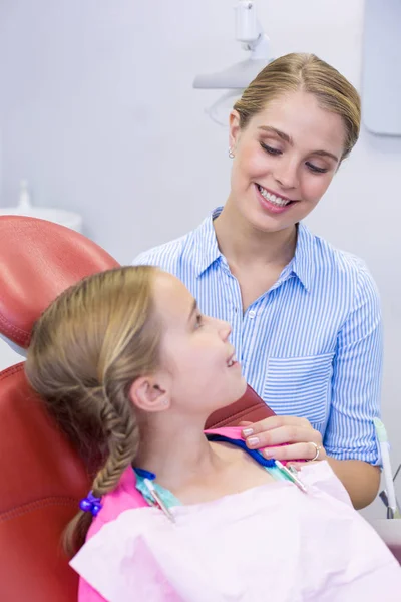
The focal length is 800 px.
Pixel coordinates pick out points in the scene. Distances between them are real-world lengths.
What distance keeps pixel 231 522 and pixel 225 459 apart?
0.46ft

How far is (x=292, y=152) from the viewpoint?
136 centimetres

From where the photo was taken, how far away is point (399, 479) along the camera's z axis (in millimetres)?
2379

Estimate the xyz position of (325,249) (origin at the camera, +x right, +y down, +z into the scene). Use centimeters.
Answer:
(24, -10, 152)

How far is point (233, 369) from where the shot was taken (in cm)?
106

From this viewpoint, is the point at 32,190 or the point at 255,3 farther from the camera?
the point at 32,190

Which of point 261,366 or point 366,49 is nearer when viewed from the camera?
point 261,366

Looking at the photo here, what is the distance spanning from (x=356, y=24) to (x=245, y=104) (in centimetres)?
84

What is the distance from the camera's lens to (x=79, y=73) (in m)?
2.51

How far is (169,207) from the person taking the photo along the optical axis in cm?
249

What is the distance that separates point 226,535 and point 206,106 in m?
1.60

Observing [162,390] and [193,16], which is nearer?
[162,390]

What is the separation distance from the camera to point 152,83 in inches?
94.7

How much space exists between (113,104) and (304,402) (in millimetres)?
1362

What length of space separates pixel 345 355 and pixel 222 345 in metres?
0.47

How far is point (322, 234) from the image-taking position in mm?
2311

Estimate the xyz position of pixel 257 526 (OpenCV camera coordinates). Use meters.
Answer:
(0.07, 0.28, 1.01)

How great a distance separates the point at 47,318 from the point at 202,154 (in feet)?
4.76

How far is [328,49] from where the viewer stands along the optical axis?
2166 millimetres

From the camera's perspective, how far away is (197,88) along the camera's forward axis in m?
2.24

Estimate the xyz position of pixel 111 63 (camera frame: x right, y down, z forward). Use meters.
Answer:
(-0.27, -0.72, 2.45)

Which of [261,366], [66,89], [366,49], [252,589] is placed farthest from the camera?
[66,89]

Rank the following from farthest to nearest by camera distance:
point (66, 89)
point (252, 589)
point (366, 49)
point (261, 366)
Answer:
point (66, 89) → point (366, 49) → point (261, 366) → point (252, 589)
